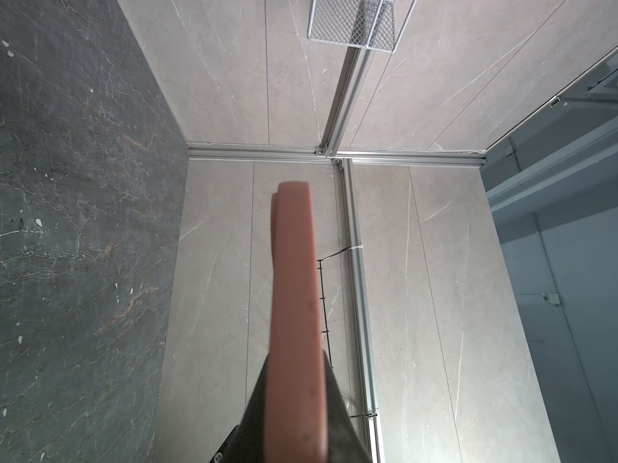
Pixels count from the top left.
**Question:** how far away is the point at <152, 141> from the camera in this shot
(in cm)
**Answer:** 49.1 centimetres from the camera.

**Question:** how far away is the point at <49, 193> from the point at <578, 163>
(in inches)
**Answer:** Just about 113.8 inches.

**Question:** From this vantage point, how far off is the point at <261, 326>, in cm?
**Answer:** About 67.4 centimetres.

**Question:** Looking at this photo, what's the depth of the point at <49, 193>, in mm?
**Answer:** I'd say 263 millimetres.

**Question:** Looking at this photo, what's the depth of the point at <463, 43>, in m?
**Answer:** Its depth is about 0.511 metres.

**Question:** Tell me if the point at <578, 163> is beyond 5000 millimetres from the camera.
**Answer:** Nope

